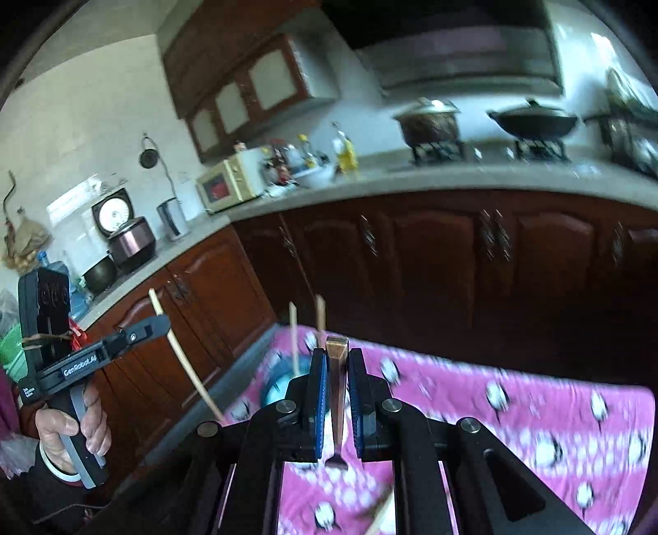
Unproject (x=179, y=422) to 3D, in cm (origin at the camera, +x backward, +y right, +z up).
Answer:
(-105.3, -82.0, -70.0)

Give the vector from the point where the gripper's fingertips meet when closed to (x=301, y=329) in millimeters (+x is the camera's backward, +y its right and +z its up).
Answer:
(-454, -71, -48)

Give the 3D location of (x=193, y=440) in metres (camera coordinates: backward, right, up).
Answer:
(-0.060, -0.043, -0.046)

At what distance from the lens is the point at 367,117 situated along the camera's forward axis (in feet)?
3.449

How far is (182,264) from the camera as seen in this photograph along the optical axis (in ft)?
3.403

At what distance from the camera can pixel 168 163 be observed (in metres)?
1.304

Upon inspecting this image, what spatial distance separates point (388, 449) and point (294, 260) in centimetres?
109.9

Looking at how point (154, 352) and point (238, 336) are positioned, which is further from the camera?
point (238, 336)

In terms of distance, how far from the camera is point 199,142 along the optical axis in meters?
1.377

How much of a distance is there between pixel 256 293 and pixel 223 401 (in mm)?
643

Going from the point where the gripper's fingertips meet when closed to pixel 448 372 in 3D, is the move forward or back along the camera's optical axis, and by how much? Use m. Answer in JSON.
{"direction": "forward", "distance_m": 0.234}

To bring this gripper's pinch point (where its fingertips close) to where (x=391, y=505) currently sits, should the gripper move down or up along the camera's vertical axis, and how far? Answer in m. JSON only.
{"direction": "down", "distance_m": 0.259}

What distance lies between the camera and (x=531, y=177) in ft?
1.413

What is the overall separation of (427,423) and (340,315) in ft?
3.689

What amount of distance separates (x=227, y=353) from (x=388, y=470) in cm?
118.9

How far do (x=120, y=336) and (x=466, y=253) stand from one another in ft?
2.621

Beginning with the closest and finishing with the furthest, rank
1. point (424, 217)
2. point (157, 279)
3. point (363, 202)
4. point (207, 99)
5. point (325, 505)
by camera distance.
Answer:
point (325, 505), point (424, 217), point (363, 202), point (157, 279), point (207, 99)

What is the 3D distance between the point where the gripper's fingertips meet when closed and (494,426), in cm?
33.6

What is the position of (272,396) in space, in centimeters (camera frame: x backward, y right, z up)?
(-36.3, -9.2, -16.2)

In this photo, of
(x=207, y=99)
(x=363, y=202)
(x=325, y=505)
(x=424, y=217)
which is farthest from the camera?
(x=207, y=99)

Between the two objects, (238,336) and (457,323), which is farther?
(238,336)

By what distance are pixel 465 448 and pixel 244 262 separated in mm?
1377

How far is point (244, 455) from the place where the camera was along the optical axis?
0.185 ft

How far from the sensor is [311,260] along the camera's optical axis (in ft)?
3.529

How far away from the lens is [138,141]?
1.067 meters

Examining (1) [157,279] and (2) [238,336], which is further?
(2) [238,336]

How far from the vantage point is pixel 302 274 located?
1.159m
